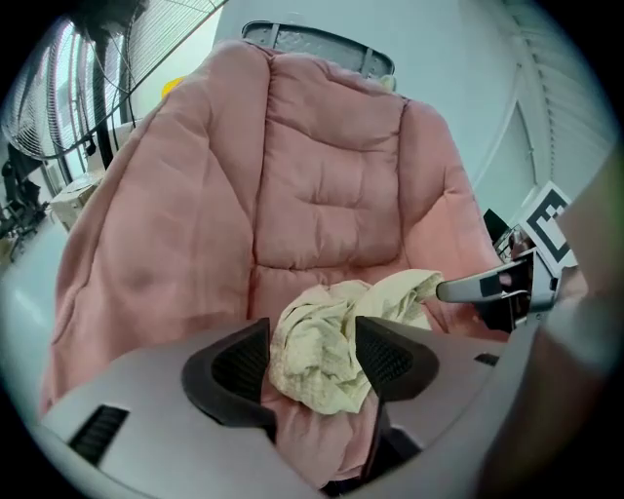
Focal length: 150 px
Given 15 centimetres, is pixel 316,195 nearer the camera than that?
A: No
B: Yes
Answer: A
Distance from pixel 211,144 to pixel 316,195?
A: 40.5 centimetres
B: 21.4 centimetres
Answer: B
Is pixel 370,199 in excess of 80 centimetres from the lens?
A: Yes
B: No
Answer: B
Seen from the camera, which is farther off, pixel 211,144 or pixel 410,137?
A: pixel 211,144
B: pixel 410,137
Answer: B
What's the z-distance of pixel 329,242 from the camera?
A: 32.0 centimetres
B: 22.6 centimetres
Answer: A
How far is it from pixel 410,137 over to pixel 290,299?
A: 98.9 centimetres
B: 50.6 centimetres
Answer: B
Pixel 290,299 is how far from the camera?
A: 25.5 centimetres
B: 12.2 centimetres
C: 17.6 centimetres
D: 37.0 centimetres
Answer: A
How far is pixel 405,155 from me, looking through this camera?
A: 69.2 centimetres
B: 32.4 centimetres
C: 7.1 centimetres
D: 15.1 centimetres
Answer: B
